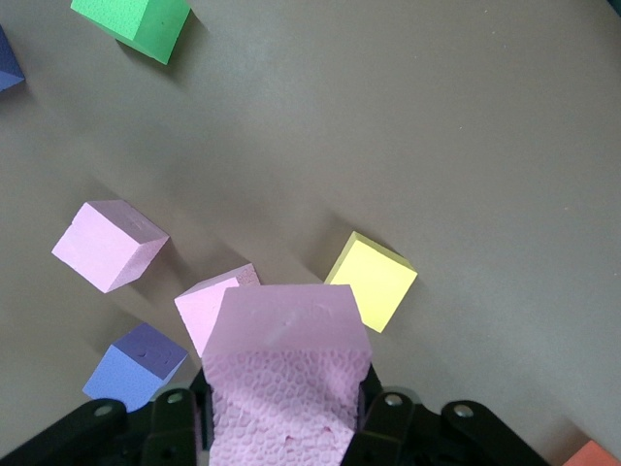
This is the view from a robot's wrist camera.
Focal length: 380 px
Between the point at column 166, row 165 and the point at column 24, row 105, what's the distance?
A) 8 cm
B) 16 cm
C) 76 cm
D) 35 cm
B) 16 cm
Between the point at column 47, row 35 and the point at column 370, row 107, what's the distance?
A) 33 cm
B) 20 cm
A) 33 cm
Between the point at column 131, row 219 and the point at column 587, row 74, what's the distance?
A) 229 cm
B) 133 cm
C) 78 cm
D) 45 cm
D) 45 cm
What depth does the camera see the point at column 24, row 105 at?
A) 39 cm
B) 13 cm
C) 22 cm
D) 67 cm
A) 39 cm
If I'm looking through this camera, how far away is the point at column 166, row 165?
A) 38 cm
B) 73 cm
A) 38 cm
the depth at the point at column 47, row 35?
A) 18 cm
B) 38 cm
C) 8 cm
B) 38 cm
